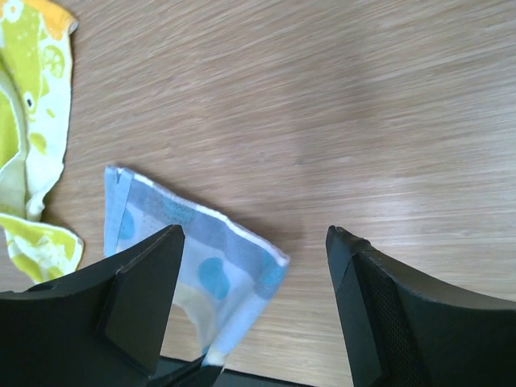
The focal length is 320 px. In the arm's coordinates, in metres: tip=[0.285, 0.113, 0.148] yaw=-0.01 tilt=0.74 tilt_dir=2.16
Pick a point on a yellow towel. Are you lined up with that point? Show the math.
Yellow towel: pixel (36, 27)
Where the gripper would land if lowered straight down: (329, 174)
Offset right in the image ≈ -0.350 m
Offset up in the image ≈ 0.141 m
Image right, in the arm's axes = (cos(yaw), sin(yaw)) = (cos(-0.01), sin(-0.01)) = (1.000, -0.010)
Image up, in the arm's axes = (-sin(yaw), cos(yaw)) = (0.010, 1.000)
Move = offset right · image right + offset up · image up = -0.350 · (1.000, -0.010) + 0.141 · (0.010, 1.000) = (-0.349, 0.144) m
Target = tip + move = (0.285, 0.113) + (-0.349, 0.144) = (-0.064, 0.257) m
Distance to move = √((-0.349)² + 0.144²) = 0.378 m
Lined up (within 0.02 m)? 0.378 ≥ 0.02, so no
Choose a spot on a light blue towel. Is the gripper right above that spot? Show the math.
Light blue towel: pixel (231, 273)
Where the gripper would land if lowered straight down: (329, 174)
Offset right in the image ≈ -0.089 m
Offset up in the image ≈ -0.110 m
Image right, in the arm's axes = (cos(yaw), sin(yaw)) = (cos(-0.01), sin(-0.01)) = (1.000, -0.010)
Image up, in the arm's axes = (-sin(yaw), cos(yaw)) = (0.010, 1.000)
Move = offset right · image right + offset up · image up = -0.089 · (1.000, -0.010) + (-0.110) · (0.010, 1.000) = (-0.090, -0.109) m
Target = tip + move = (0.285, 0.113) + (-0.090, -0.109) = (0.195, 0.004) m
Distance to move = √((-0.090)² + (-0.109)²) = 0.141 m
Lined up (within 0.02 m)? 0.141 ≥ 0.02, so no
